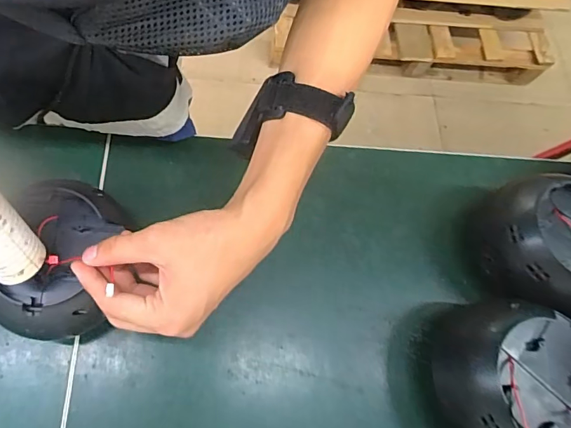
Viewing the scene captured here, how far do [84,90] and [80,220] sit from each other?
4.28 inches

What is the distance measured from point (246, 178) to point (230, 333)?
181mm

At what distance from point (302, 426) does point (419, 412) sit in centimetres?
10.4

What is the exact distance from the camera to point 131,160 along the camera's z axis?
0.457 m

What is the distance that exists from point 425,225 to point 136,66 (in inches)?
13.46

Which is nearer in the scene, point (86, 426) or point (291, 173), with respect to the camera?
point (291, 173)

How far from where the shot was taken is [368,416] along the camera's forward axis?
0.432 meters

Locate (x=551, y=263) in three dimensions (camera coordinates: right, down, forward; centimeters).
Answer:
(21.8, 3.8, 42.1)

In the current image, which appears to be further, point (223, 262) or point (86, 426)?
point (86, 426)

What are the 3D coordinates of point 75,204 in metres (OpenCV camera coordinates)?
(-0.178, -0.008, 0.354)

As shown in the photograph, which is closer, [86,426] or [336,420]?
[86,426]

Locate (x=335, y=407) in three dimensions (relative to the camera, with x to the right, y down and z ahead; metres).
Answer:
(0.039, 0.169, 0.427)

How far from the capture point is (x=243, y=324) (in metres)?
0.433

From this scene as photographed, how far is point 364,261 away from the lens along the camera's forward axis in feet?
1.580

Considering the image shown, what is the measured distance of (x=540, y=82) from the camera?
169.3 centimetres

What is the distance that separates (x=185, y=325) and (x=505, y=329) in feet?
0.857

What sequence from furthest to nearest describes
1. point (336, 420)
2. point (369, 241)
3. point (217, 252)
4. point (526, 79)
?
point (526, 79) > point (369, 241) > point (336, 420) > point (217, 252)

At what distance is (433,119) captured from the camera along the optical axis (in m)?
1.452

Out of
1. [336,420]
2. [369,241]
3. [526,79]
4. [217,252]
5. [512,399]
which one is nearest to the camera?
[217,252]

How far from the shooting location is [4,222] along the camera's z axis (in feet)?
0.870

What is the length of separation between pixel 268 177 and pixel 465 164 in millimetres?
337

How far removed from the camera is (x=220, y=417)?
0.405 meters

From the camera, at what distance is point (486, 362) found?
38.9 centimetres
